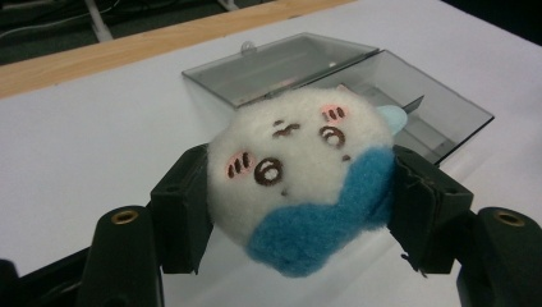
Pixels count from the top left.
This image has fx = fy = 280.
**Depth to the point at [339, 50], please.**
36.8 cm

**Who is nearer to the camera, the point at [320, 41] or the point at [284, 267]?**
the point at [284, 267]

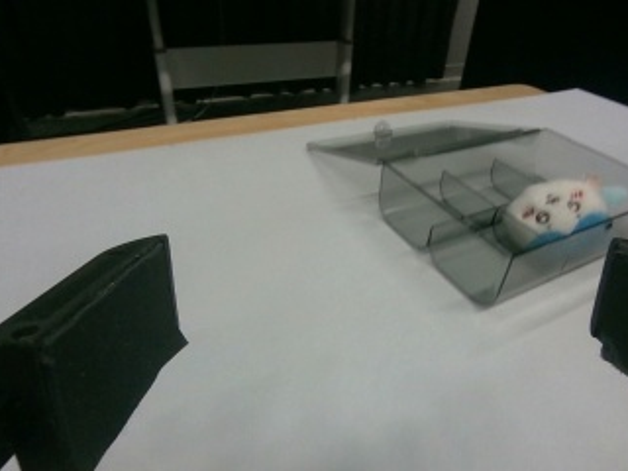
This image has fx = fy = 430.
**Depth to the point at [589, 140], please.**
47.4 cm

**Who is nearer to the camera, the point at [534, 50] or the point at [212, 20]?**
the point at [534, 50]

